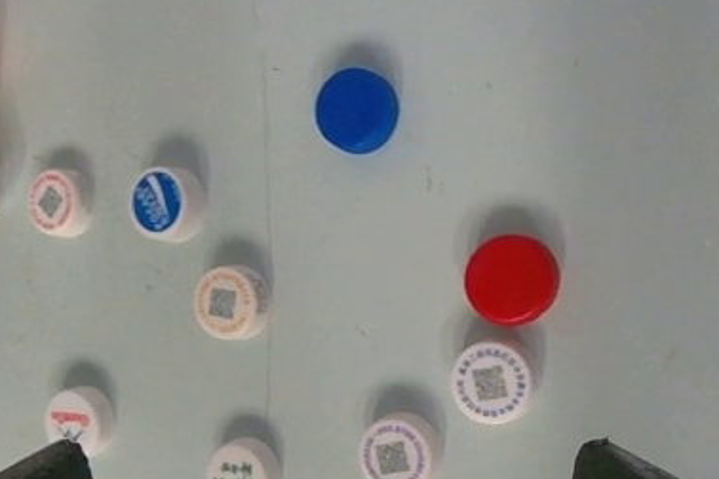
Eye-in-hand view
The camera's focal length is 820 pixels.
### If the wrist camera were rolled a full turn about its viewing axis before the shot, which side of the small round red plastic cap located at column 512, row 274 would the blue cap located at column 356, row 109 appear on, right or left?
[A] left
[B] right
[A] left

### If the picture stays fixed, which way must the frame move to put the small round red plastic cap located at column 512, row 274 in the centre, right or left?
[A] left
[B] right
[B] right

